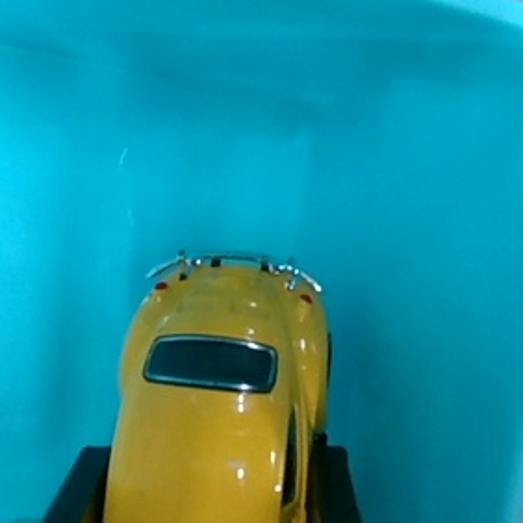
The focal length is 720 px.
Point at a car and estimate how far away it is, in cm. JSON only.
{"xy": [223, 369], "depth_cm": 14.6}
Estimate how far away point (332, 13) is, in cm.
12.4
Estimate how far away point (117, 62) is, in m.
0.181
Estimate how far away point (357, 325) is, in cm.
18.4
